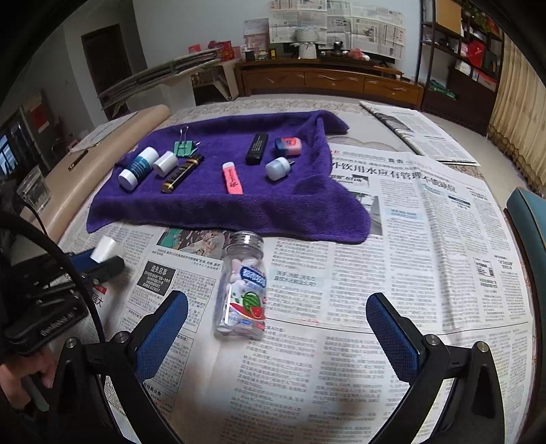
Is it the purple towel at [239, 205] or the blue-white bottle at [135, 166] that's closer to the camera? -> I'd say the purple towel.
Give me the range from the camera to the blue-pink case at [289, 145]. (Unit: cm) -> Somewhere near 26.1 cm.
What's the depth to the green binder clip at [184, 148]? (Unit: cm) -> Its depth is about 30.2 cm.
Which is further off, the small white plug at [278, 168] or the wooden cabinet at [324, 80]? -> Farther: the wooden cabinet
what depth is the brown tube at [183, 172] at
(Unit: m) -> I'd say 0.262 m.
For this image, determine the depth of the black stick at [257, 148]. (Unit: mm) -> It's about 275 mm away.
